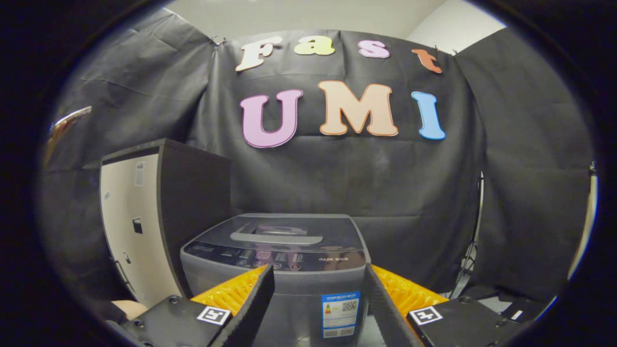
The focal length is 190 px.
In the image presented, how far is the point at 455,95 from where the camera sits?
770 mm

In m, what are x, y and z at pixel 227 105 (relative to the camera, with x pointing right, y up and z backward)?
(-0.415, 0.404, -0.847)

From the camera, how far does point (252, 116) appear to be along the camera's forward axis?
0.822 m

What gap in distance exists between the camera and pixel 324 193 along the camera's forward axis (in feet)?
2.482

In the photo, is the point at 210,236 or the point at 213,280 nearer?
the point at 213,280

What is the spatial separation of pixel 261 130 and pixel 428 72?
39.34 inches

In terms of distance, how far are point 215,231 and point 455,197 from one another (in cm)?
101.5

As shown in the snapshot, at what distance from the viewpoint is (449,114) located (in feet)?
2.496

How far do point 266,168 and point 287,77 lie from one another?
51.2cm

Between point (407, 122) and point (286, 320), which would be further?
point (407, 122)

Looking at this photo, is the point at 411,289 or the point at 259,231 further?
the point at 259,231

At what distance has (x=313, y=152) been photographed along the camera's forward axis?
76.8 cm

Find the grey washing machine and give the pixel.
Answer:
[285,290]

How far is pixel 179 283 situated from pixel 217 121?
825 millimetres

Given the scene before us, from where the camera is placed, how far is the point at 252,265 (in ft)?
0.835

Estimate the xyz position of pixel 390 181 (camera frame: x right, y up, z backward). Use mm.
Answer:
(342, -34, -737)

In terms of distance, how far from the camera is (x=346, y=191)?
747 mm

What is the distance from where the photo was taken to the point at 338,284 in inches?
9.07
